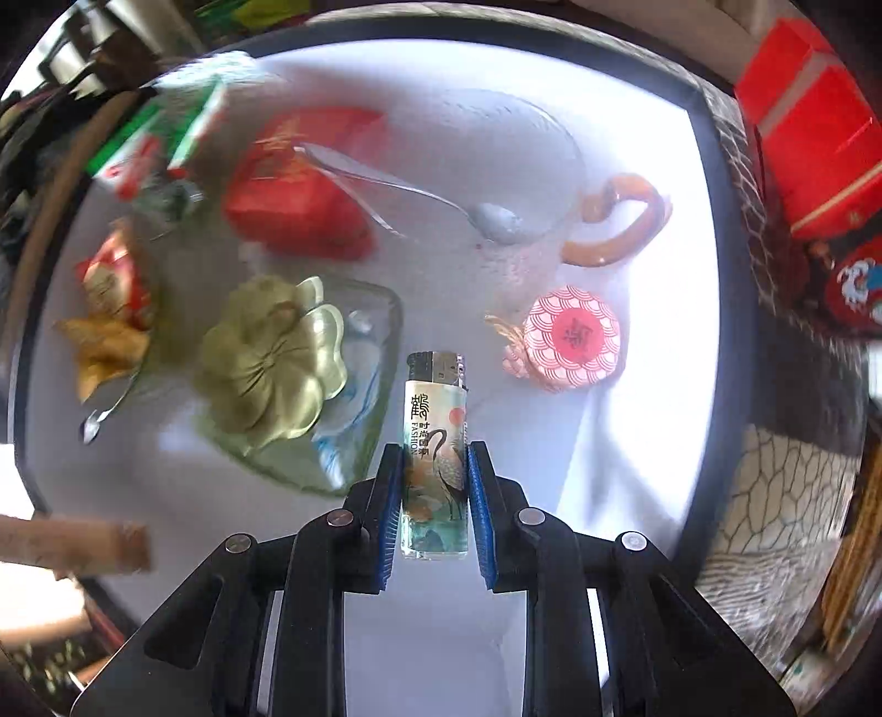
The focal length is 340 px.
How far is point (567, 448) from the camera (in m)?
0.166
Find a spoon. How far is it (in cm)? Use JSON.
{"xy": [497, 222], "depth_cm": 16.9}
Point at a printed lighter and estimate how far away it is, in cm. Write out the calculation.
Pixel: (436, 491)
Edges: (405, 455), (464, 455)
Size in pixels = 464 − 405 = 59 px
True size ≈ 2.0 cm
Distance from the camera = focal length × true size / size in pixels = 340 × 2.0 / 59 = 11.5 cm
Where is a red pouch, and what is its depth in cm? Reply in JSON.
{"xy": [280, 202], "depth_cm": 13.2}
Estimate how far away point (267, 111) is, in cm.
13.9
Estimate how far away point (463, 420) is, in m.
0.118
